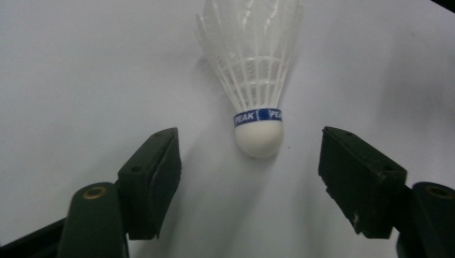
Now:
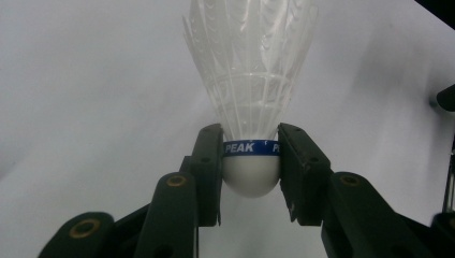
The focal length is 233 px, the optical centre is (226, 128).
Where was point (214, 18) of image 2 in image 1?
moved
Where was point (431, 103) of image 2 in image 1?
out of view
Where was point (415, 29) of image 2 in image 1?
[443, 35]
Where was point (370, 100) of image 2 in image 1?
[402, 135]
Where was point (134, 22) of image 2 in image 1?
[64, 58]
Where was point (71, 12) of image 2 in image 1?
out of view
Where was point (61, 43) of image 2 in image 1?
out of view
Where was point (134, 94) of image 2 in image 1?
[47, 166]
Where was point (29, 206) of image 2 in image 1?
out of view
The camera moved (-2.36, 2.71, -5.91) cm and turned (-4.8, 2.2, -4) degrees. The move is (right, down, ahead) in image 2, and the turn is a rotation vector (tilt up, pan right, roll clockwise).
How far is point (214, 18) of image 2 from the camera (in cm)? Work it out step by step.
In image 1: it moved, so can't triangulate
Depth ≈ 7.0 cm
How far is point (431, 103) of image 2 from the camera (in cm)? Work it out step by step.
In image 1: out of view, so can't triangulate
Depth ≈ 25.1 cm
